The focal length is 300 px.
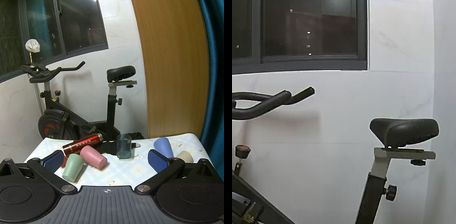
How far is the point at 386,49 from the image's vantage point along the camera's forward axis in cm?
114.5

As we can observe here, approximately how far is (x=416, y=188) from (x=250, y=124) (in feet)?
2.411

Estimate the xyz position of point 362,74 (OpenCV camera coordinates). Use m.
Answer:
(0.069, -0.146, 1.159)

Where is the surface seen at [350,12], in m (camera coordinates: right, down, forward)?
(0.027, -0.410, 1.185)

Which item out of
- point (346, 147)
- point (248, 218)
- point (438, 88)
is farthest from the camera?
point (346, 147)

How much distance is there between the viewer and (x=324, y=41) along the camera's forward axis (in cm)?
120.6

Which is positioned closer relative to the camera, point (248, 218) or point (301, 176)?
point (248, 218)

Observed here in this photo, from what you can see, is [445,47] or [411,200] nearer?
[445,47]

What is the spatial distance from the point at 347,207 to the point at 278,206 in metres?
0.297

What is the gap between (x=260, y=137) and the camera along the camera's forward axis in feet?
3.950

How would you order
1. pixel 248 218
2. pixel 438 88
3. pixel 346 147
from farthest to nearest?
pixel 346 147, pixel 438 88, pixel 248 218

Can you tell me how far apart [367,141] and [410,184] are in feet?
0.843

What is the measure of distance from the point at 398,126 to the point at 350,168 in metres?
0.447

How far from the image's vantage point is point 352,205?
1186 mm

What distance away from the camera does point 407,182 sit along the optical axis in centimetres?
119.7

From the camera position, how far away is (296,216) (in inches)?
47.48

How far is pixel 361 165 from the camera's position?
1174mm

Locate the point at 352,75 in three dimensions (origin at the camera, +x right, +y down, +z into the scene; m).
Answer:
(0.034, -0.142, 1.163)

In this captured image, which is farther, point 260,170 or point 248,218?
point 260,170

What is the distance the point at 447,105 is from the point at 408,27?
364mm

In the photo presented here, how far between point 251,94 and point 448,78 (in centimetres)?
71.4

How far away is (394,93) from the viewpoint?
3.777 feet

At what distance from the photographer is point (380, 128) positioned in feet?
2.771
